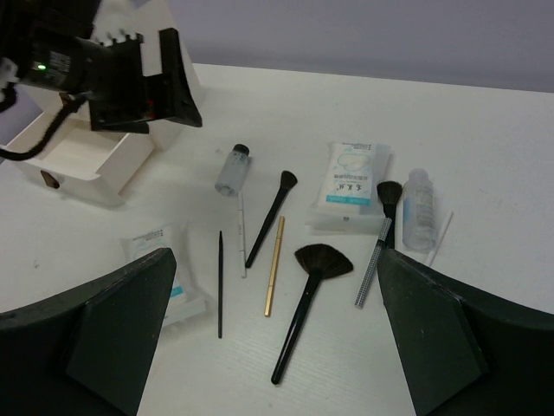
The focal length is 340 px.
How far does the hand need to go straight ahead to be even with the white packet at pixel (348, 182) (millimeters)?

approximately 264 mm

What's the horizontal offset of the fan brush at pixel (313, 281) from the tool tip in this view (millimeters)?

51 mm to the right

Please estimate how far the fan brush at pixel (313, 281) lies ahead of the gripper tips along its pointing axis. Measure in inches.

approximately 5.4 in

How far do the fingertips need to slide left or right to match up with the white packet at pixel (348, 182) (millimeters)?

104 mm to the right

